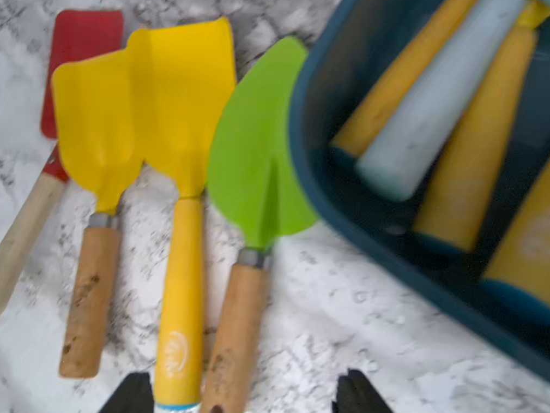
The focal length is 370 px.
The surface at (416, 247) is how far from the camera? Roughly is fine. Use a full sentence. From where the picture was taken, the surface at (416, 247) is about 0.18 m away.
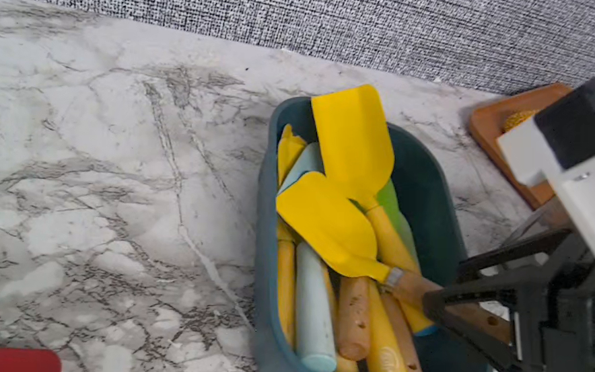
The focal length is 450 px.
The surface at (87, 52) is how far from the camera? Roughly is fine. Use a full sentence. From where the picture was taken, the surface at (87, 52) is about 0.40 m away.
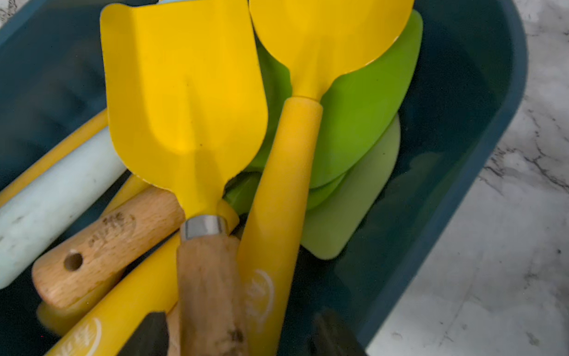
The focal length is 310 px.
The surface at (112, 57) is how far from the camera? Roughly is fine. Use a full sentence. From where the picture was taken, the surface at (112, 57) is about 0.12 m away.
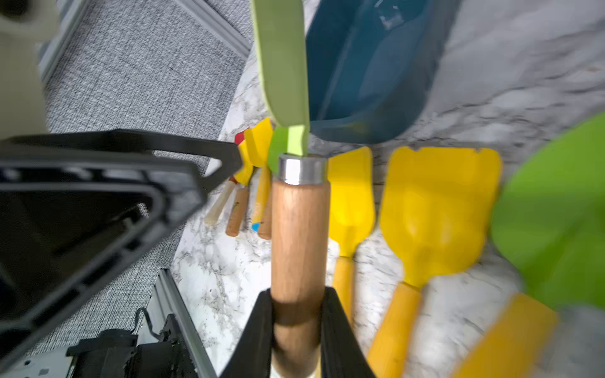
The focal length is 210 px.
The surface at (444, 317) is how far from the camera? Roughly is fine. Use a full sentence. From where the picture was taken, the surface at (444, 317) is about 0.15 m away.
